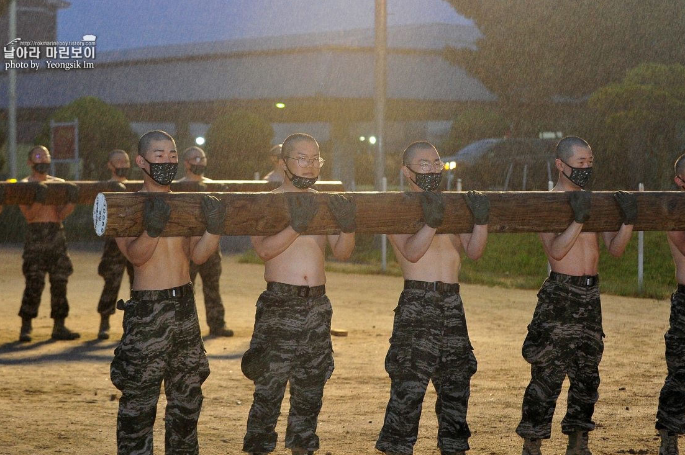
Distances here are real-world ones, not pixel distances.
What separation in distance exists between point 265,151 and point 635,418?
27.0m

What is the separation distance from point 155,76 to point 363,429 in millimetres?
30829

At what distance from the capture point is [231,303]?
15.5 meters

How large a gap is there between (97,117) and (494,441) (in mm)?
29063

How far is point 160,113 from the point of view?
4145cm

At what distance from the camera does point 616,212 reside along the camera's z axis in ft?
21.5

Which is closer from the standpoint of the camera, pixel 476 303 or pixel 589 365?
pixel 589 365

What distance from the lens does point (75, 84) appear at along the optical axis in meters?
39.4

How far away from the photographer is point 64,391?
30.1 ft

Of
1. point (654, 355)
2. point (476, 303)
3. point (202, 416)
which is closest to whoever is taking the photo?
point (202, 416)

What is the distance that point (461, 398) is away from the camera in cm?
622

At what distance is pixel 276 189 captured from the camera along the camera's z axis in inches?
249

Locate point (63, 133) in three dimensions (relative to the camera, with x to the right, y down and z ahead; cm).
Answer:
(-855, -289, 3015)

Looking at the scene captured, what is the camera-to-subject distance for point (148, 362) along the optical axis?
5768 mm

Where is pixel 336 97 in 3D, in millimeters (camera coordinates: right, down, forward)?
(-207, -4374, 32977)

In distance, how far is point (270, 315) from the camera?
6.08 metres

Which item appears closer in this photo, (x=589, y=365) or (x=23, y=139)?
(x=589, y=365)

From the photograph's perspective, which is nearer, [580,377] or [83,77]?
[580,377]

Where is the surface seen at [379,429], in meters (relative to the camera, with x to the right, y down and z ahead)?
(0.30, 1.61, 7.76)

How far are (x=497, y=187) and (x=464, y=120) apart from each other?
644 centimetres

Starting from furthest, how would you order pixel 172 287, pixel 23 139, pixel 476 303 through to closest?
1. pixel 23 139
2. pixel 476 303
3. pixel 172 287

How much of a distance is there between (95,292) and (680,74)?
17798 mm

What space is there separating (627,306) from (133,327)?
1033 cm
